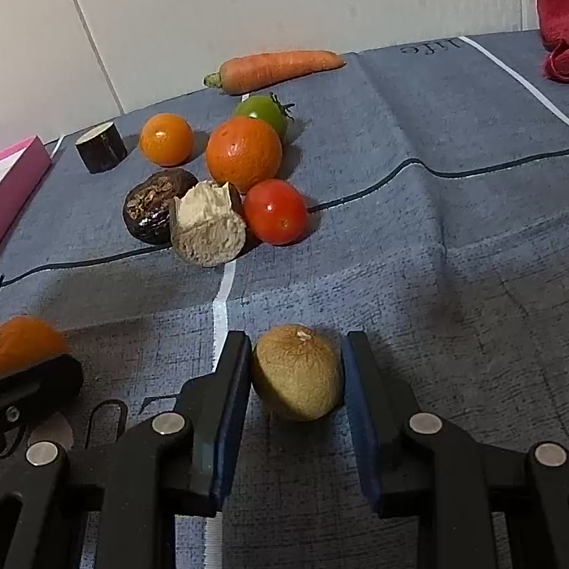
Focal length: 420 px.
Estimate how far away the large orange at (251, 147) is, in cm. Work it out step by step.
Real size ≈ 3.7 cm
Edges: (209, 169), (277, 134)
Size in the image = √((277 − 209)² + (169 − 134)²) = 76 px
Distance = focal length × real size ÷ size in the image = 420 × 3.7 ÷ 76 = 20.4 cm
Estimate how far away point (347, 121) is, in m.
0.246
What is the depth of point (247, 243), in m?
0.185
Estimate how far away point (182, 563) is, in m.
0.088
